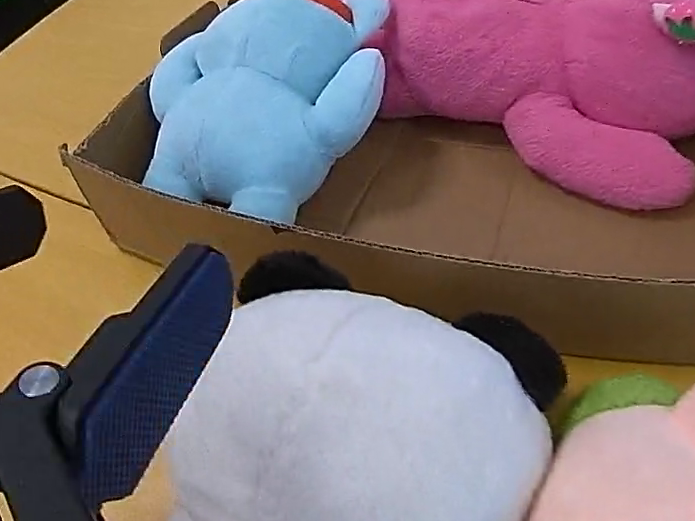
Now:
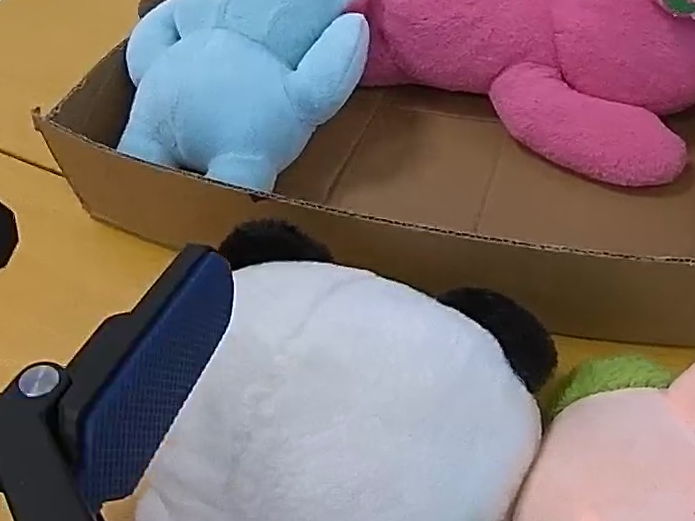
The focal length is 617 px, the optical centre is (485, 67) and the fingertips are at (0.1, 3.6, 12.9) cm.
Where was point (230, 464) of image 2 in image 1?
[254, 481]
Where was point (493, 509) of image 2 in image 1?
out of view
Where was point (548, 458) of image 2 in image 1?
[557, 474]
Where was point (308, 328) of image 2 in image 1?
[327, 352]
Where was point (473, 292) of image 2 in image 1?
[486, 317]
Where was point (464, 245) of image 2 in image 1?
[479, 272]
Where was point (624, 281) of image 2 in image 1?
[634, 303]
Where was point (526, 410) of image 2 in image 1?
[537, 428]
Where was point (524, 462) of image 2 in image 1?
[535, 478]
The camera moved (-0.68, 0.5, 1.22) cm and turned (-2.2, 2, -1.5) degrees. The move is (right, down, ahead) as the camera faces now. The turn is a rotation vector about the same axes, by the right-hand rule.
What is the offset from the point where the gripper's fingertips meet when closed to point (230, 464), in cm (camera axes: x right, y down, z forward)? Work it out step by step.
Same point in image 1: (254, 481)
Lens distortion: too large to triangulate
Depth ≈ 16.7 cm
Right of the camera ≈ -8.8 cm
Down from the camera ≈ 13.7 cm
Offset = (right, down, depth) - fingertips = (-8.8, 13.7, 16.7) - (0.1, 3.6, 12.9) = (-8.9, 10.1, 3.8) cm
Between the fingers? no
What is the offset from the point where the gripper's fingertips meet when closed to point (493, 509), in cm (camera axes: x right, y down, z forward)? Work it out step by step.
Same point in image 1: out of view, so can't triangulate
Depth ≈ 18.1 cm
Right of the camera ≈ 0.3 cm
Down from the camera ≈ 16.0 cm
Offset = (right, down, depth) - fingertips = (0.3, 16.0, 18.1) - (0.1, 3.6, 12.9) = (0.2, 12.4, 5.2) cm
Between the fingers? no
